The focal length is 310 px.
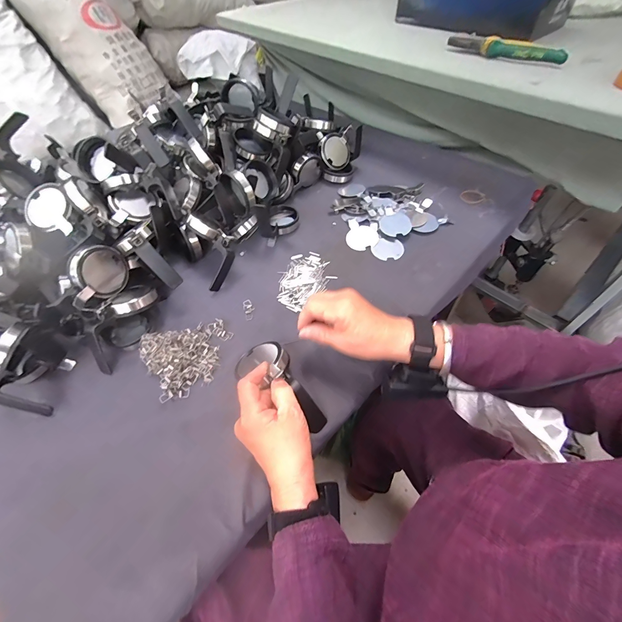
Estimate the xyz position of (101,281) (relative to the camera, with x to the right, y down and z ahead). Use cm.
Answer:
(-30.3, -4.2, 44.5)

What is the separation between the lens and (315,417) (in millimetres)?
366

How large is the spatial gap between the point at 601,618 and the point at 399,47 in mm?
911

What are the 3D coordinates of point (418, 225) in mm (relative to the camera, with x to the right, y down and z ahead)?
(196, -155, 559)

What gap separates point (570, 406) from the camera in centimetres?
31.5

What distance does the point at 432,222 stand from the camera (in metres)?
0.565

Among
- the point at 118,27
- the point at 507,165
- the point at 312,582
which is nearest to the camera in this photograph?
the point at 312,582

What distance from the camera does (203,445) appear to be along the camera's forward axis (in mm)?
358

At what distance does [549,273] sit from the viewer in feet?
3.706

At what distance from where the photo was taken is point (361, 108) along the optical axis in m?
0.841

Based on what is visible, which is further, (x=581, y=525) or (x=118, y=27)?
(x=118, y=27)

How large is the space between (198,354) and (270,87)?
0.537m

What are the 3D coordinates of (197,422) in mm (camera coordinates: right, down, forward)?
(-138, 136, 375)

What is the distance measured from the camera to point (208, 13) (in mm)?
1983

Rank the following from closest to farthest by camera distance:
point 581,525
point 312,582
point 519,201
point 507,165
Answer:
point 581,525 < point 312,582 < point 519,201 < point 507,165

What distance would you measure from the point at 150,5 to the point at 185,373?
2.547 m

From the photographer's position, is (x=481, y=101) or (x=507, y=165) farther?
(x=507, y=165)

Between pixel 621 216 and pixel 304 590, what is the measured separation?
1.671 m

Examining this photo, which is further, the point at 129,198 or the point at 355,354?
the point at 129,198

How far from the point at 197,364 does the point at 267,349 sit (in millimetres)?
98

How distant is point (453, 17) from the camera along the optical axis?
2.403ft

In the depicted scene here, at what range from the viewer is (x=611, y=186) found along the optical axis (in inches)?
22.52

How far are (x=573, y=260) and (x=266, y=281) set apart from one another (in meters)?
1.190
